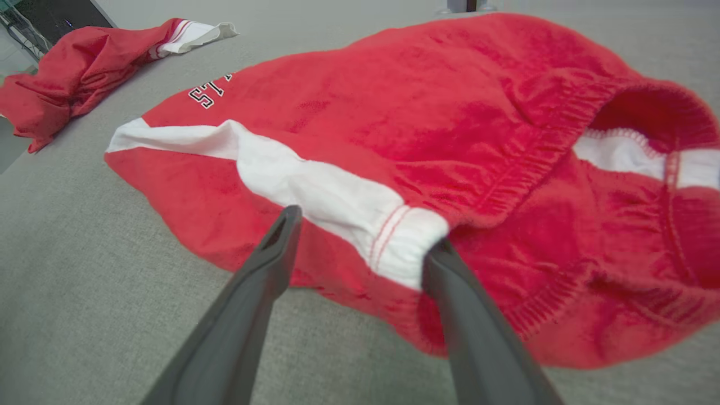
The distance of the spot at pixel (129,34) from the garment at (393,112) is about 45.6 cm.
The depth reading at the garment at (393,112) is 13.5 cm.
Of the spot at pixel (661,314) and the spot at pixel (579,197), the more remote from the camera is the spot at pixel (579,197).
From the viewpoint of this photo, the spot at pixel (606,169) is 12.2 cm away.
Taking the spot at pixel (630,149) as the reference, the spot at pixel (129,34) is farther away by 25.0 cm.
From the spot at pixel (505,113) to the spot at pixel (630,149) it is 6.0 cm.
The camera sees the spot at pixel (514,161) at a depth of 12.5 cm.
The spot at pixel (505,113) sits 12.9 cm from the camera.
